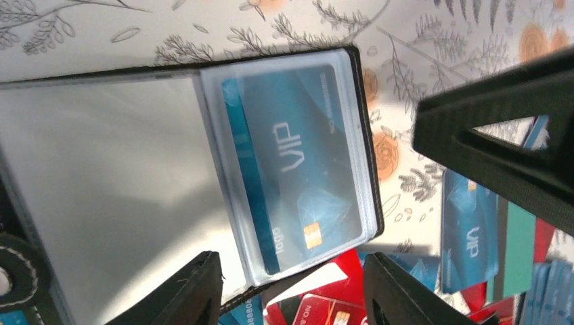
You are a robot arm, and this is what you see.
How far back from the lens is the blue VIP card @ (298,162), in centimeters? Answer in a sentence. In camera coordinates, the blue VIP card @ (298,162) has a depth of 13.0cm.
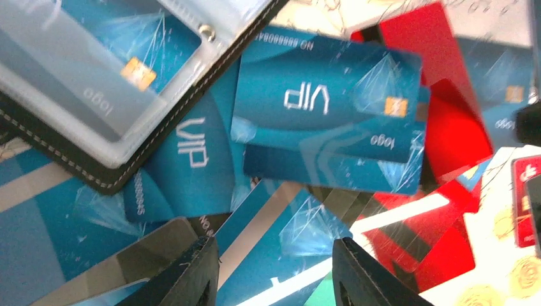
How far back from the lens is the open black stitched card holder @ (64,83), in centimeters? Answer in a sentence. In camera coordinates, the open black stitched card holder @ (64,83) has a depth of 9.9cm.
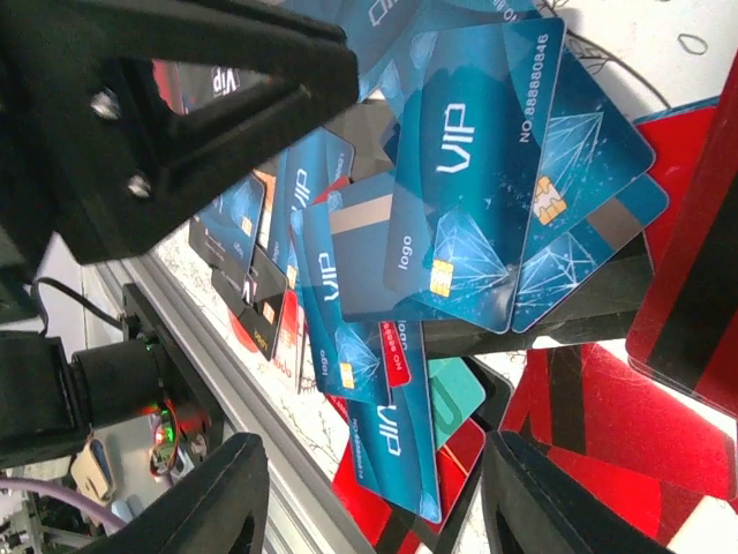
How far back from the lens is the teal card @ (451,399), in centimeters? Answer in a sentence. In camera coordinates, the teal card @ (451,399) has a depth of 17.4cm.
